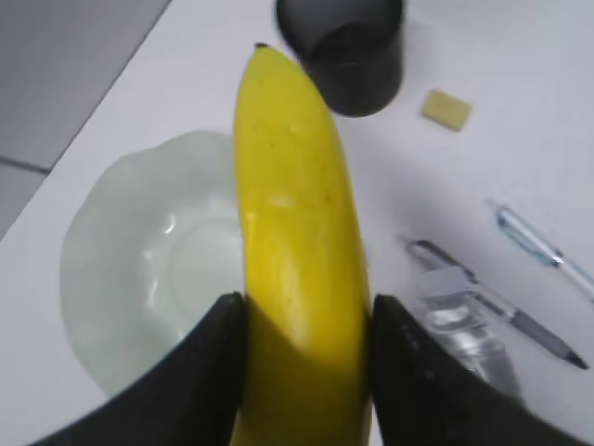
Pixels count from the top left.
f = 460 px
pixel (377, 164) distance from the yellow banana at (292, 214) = 0.264m.
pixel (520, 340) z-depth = 0.325m.
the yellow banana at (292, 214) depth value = 0.107m.
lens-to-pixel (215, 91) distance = 0.398m.
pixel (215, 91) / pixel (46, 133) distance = 0.146m.
